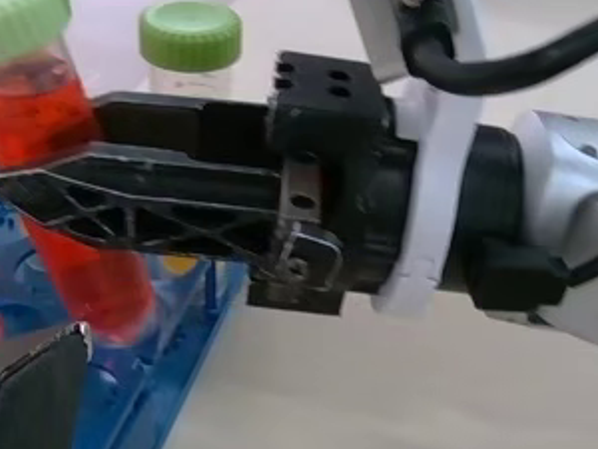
Operator: Give me the depth of pixel (46,204). A rough figure will do.
Robot: It's about 20 centimetres away.
Operator: camera to pixel (375,88) distance pls
A rough figure will do.
Robot: Pixel (375,88) sits about 20 centimetres away.
Operator: Depth of pixel (10,310) from the viewer? A rough figure will do.
Robot: About 26 centimetres from the camera.
Operator: What's nearer the camera in this picture, pixel (431,52) or pixel (547,310)?
Robot: I'd say pixel (431,52).
Operator: How far into the scene is pixel (98,230), counting from the camera? A rough figure will do.
Robot: 21 centimetres, roughly.
Operator: Quick check: how far is pixel (547,310) from pixel (375,88)? A rough figure will do.
Robot: It's about 8 centimetres.
Operator: I want to know how far pixel (80,292) is from the camera. A rough figure will do.
Robot: Roughly 24 centimetres from the viewpoint.
Operator: Can you measure pixel (46,204) to pixel (10,310)? A rough figure will do.
Robot: Approximately 7 centimetres.
